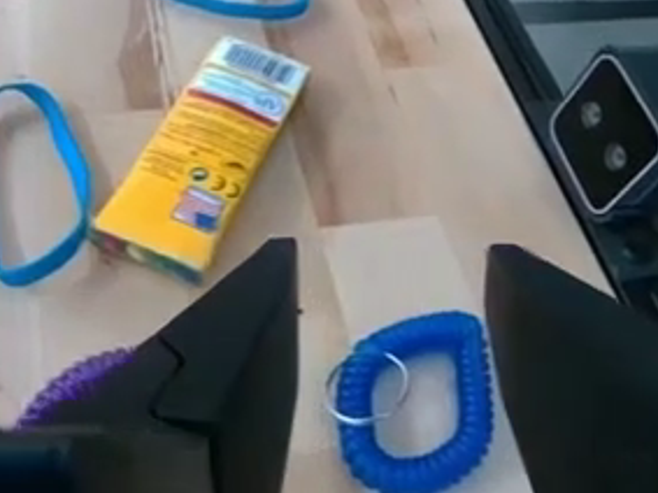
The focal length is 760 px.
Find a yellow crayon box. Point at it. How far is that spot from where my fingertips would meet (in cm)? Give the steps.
Where the fingertips would meet: pixel (393, 286), depth ≈ 11.0 cm
Yellow crayon box: pixel (196, 159), depth ≈ 24.3 cm
Forward = object depth − fingertip depth = 24.3 − 11.0 = 13.3 cm
Right of the fingertips ≈ -5.1 cm
Down from the fingertips ≈ -1.7 cm
Straight-line distance = √(forward² + right² + down²) = √(13.3² + (-5.1)² + (-1.7)²) = 14.3 cm
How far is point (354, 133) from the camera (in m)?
0.278
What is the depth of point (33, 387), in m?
0.204
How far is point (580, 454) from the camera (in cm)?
7.7
